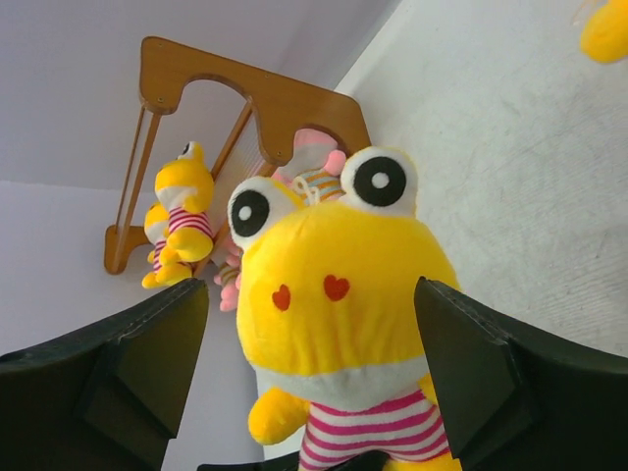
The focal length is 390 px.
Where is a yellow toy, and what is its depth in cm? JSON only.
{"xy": [183, 182], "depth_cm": 61.3}
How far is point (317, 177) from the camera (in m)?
0.527
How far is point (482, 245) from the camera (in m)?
0.388
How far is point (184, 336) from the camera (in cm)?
12.4
